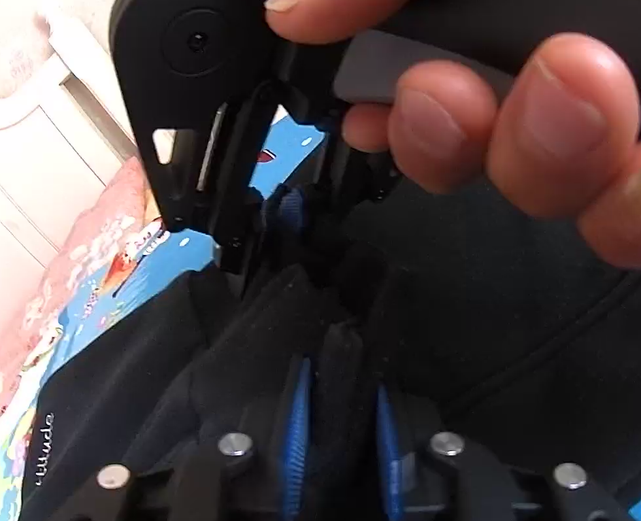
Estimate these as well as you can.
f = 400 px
What depth does the camera see the black pants at (x=542, y=323) at, in millimeters?
It's 118 millimetres away.

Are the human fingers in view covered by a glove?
No, the fingers are bare.

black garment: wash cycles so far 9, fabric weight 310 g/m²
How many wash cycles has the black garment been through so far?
The black garment has been through 9 wash cycles so far.

Which of the two, the spot at pixel (x=176, y=126) or the spot at pixel (x=171, y=263), is further from the camera?
The spot at pixel (x=171, y=263) is more distant.

Estimate the distance that separates the spot at pixel (x=504, y=483) and the spot at pixel (x=553, y=376). Give it in millimeters.
roughly 57 millimetres

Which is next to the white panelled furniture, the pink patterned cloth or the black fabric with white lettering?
The pink patterned cloth is next to the white panelled furniture.

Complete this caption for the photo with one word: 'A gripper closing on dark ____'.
Fabric

